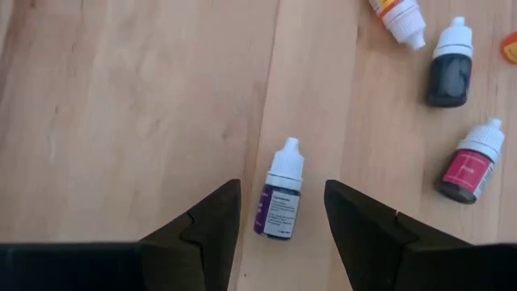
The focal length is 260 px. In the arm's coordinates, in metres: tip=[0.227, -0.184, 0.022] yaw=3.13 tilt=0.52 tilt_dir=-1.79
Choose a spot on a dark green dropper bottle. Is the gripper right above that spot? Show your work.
Dark green dropper bottle: at (450, 69)
Where the gripper would land: (276, 192)
Offset right in the image ≈ 0.093 m
Offset up in the image ≈ 0.066 m
Image right, in the arm's axes = (cos(yaw), sin(yaw)) = (cos(3.13), sin(3.13)) = (-1.000, 0.012)
Image up, in the arm's axes = (-sin(yaw), cos(yaw)) = (-0.012, -1.000)
Move = offset right × image right + offset up × image up = 0.093 × (-1.000, 0.012) + 0.066 × (-0.012, -1.000) = (-0.094, -0.065) m
Goal = tip + move = (0.227, -0.184) + (-0.094, -0.065) = (0.133, -0.249) m
Distance to move = √((-0.094)² + (-0.065)²) = 0.114 m
Lined up (within 0.02 m)? 0.114 ≥ 0.02, so no
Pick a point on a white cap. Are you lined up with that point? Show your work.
White cap: at (286, 166)
Where the gripper would land: (276, 192)
Offset right in the image ≈ 0.006 m
Offset up in the image ≈ 0.014 m
Image right, in the arm's axes = (cos(yaw), sin(yaw)) = (cos(3.13), sin(3.13)) = (-1.000, 0.012)
Image up, in the arm's axes = (-sin(yaw), cos(yaw)) = (-0.012, -1.000)
Move = offset right × image right + offset up × image up = 0.006 × (-1.000, 0.012) + 0.014 × (-0.012, -1.000) = (-0.006, -0.014) m
Goal = tip + move = (0.227, -0.184) + (-0.006, -0.014) = (0.221, -0.198) m
Distance to move = √((-0.006)² + (-0.014)²) = 0.015 m
Lined up (within 0.02 m)? 0.015 < 0.02, so yes
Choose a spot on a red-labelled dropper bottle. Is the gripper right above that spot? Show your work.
Red-labelled dropper bottle: at (470, 162)
Where the gripper would land: (276, 192)
Offset right in the image ≈ 0.102 m
Offset up in the image ≈ 0.015 m
Image right, in the arm's axes = (cos(yaw), sin(yaw)) = (cos(3.13), sin(3.13)) = (-1.000, 0.012)
Image up, in the arm's axes = (-sin(yaw), cos(yaw)) = (-0.012, -1.000)
Move = offset right × image right + offset up × image up = 0.102 × (-1.000, 0.012) + 0.015 × (-0.012, -1.000) = (-0.102, -0.014) m
Goal = tip + move = (0.227, -0.184) + (-0.102, -0.014) = (0.125, -0.198) m
Distance to move = √((-0.102)² + (-0.014)²) = 0.103 m
Lined up (within 0.02 m)? 0.103 ≥ 0.02, so no
